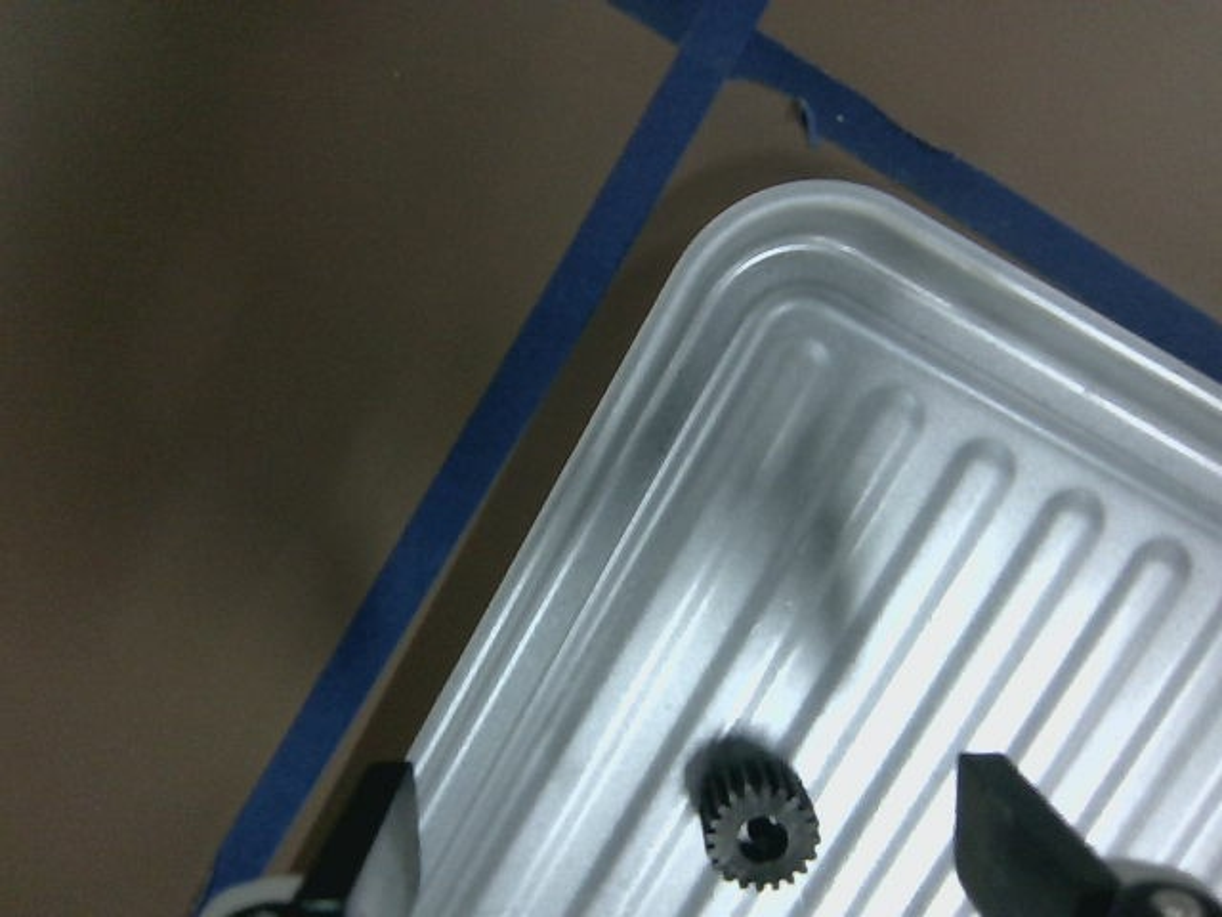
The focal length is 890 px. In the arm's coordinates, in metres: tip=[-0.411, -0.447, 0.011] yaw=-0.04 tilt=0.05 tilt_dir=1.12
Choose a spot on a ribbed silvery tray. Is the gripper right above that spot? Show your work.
Ribbed silvery tray: at (881, 520)
Where the gripper would land: (674, 751)
Gap right in the image ≈ 0.039 m
Gap up in the image ≈ 0.045 m
Image right, in the arm's axes = (cos(yaw), sin(yaw)) = (cos(-0.04), sin(-0.04)) = (0.999, -0.040)
Image up, in the arm's axes = (-sin(yaw), cos(yaw)) = (0.040, 0.999)
Move = gap right * image right + gap up * image up = 0.039 * (0.999, -0.040) + 0.045 * (0.040, 0.999) = (0.041, 0.043) m
New position = tip + move = (-0.411, -0.447) + (0.041, 0.043) = (-0.370, -0.404) m
Length of the move = sqrt(0.041^2 + 0.043^2) = 0.059 m
Lined up (within 0.02 m)? 0.059 >= 0.02, so no
